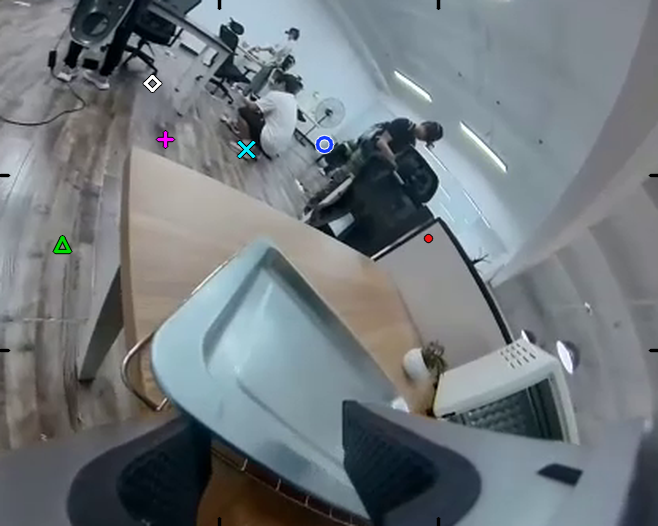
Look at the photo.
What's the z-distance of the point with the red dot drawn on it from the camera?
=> It's about 0.81 m away.
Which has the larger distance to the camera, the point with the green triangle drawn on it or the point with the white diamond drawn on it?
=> The point with the white diamond drawn on it, by depth.
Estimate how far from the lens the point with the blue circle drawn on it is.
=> The depth is 5.14 m.
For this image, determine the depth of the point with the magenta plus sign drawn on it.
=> I'd say 1.44 m.
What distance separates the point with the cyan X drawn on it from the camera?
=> Depth: 2.29 m.
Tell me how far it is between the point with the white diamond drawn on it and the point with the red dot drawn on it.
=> The distance is about 2.88 m.
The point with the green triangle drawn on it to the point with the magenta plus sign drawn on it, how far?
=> Roughly 1.22 m.
